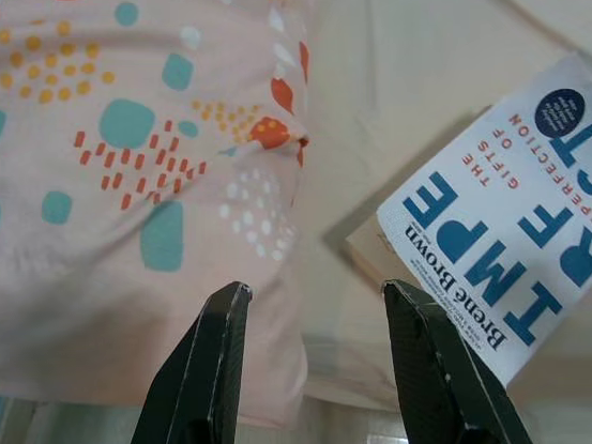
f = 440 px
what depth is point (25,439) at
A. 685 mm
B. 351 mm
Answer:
A. 685 mm
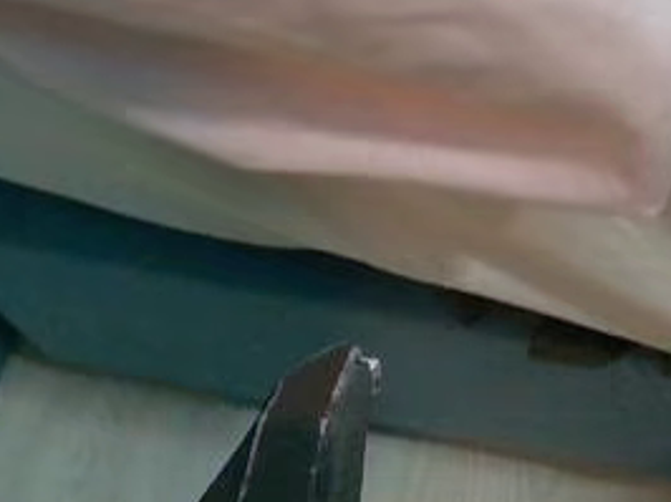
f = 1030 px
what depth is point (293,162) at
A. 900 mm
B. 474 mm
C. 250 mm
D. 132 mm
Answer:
C. 250 mm
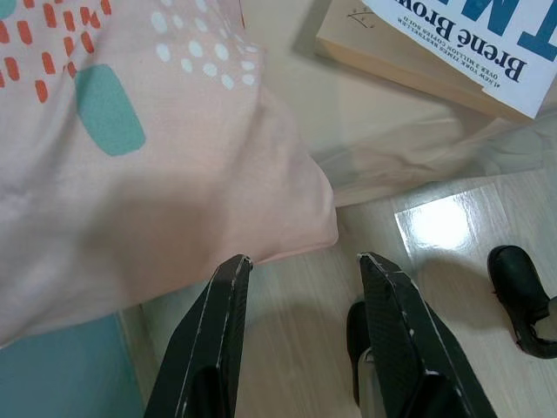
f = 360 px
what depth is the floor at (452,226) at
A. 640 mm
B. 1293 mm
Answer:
A. 640 mm
